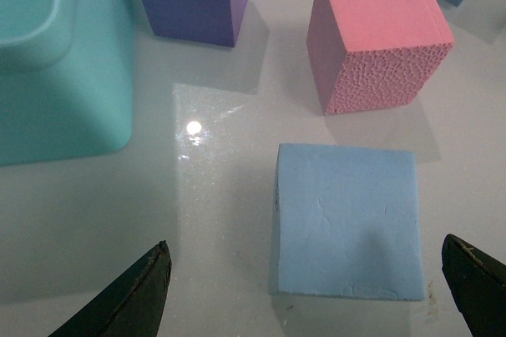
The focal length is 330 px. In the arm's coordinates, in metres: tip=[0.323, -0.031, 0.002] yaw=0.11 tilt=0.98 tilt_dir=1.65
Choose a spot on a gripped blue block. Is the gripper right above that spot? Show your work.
Gripped blue block: at (346, 238)
Going straight down, the gripper lands at: (287, 253)
Error right in the image ≈ 0.022 m
Error up in the image ≈ 0.006 m
Image right, in the arm's axes = (cos(yaw), sin(yaw)) = (cos(0.11), sin(0.11)) = (0.994, 0.110)
Image up, in the arm's axes = (-sin(yaw), cos(yaw)) = (-0.110, 0.994)
Move = error right × image right + error up × image up = 0.022 × (0.994, 0.110) + 0.006 × (-0.110, 0.994) = (0.021, 0.008) m
Goal = tip + move = (0.323, -0.031) + (0.021, 0.008) = (0.344, -0.023) m
Length of the move = √(0.021² + 0.008²) = 0.022 m
Lined up (within 0.02 m)? 0.022 ≥ 0.02, so no
